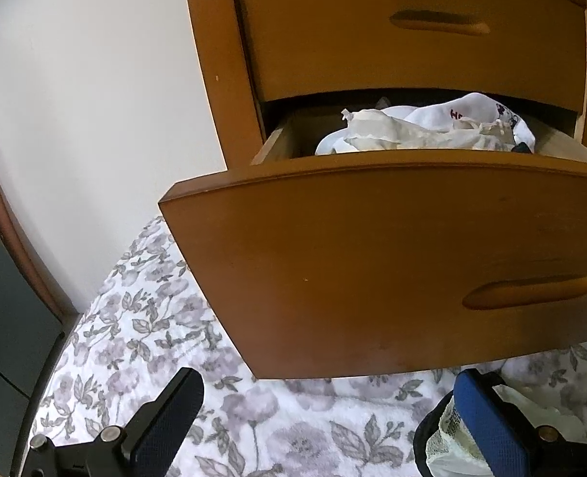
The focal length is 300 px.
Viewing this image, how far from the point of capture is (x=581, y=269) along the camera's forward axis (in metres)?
0.109

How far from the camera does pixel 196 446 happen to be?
0.261 metres

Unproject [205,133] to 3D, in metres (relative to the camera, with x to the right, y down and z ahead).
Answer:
(-0.225, -0.270, 0.699)

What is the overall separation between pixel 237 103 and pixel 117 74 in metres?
0.626

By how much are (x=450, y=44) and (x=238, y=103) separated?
215mm

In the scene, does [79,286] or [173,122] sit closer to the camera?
[173,122]

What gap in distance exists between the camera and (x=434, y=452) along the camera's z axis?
6.98 inches

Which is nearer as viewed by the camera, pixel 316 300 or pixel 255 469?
pixel 316 300

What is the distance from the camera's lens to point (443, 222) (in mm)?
110

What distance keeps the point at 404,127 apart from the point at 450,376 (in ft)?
0.862

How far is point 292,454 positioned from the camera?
9.50 inches

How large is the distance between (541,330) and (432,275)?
11.2 cm

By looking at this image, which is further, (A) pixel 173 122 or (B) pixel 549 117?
(A) pixel 173 122

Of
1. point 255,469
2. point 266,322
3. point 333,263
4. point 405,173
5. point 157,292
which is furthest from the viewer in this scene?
point 157,292

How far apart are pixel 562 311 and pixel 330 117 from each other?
0.336 meters

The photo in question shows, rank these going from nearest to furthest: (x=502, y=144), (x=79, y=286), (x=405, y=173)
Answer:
(x=405, y=173) < (x=502, y=144) < (x=79, y=286)

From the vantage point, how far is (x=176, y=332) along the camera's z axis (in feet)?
1.355

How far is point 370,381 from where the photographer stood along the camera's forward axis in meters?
0.291

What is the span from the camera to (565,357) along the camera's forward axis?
0.766 ft

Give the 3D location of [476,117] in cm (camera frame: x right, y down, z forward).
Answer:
(16.5, -12.2, 22.4)

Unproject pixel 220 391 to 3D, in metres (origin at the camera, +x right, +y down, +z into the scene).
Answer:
(-0.093, 0.180, 0.318)

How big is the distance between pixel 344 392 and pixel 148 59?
0.819m

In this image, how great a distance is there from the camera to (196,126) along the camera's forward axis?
69.0 centimetres
